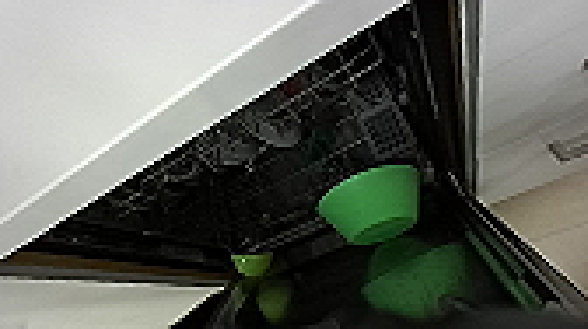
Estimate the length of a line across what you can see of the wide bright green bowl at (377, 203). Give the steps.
True size ≈ 17.2 cm
Edges: (332, 222), (419, 187)
Size in the image = √((419 - 332)² + (222 - 187)²) = 94 px
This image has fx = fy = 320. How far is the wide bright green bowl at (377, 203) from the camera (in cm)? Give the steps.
Depth = focal length × true size / size in the image = 320 × 17.2 / 94 = 58.6 cm
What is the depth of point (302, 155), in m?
0.868
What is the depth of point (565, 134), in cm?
50.0
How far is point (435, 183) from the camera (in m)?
0.684
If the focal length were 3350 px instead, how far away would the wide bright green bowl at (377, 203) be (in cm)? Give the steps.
Depth = focal length × true size / size in the image = 3350 × 17.2 / 94 = 613.0 cm
